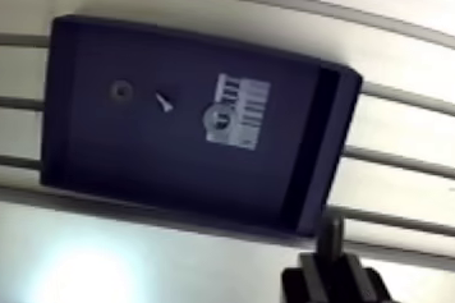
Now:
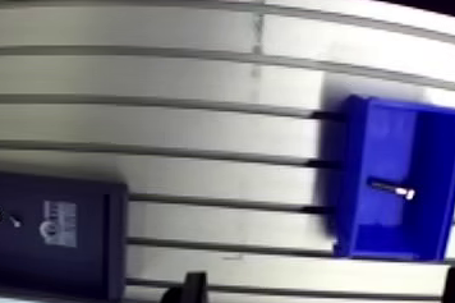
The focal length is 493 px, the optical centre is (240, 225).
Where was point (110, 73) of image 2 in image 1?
out of view
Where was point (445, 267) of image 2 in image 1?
out of view
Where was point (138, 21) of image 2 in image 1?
out of view
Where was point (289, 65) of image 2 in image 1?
out of view
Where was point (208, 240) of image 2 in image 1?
[438, 161]
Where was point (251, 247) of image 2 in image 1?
out of view
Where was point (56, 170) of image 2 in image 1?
[245, 31]
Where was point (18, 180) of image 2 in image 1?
[190, 35]
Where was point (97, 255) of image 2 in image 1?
[285, 164]
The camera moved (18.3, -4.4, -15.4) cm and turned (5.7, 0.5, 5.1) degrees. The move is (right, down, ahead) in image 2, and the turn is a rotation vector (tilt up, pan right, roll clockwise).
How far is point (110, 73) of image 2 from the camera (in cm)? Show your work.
Match in image 1: out of view, so can't triangulate
Depth ~ 45.3 cm
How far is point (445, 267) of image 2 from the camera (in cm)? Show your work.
Match in image 1: out of view, so can't triangulate
Depth ~ 54.1 cm
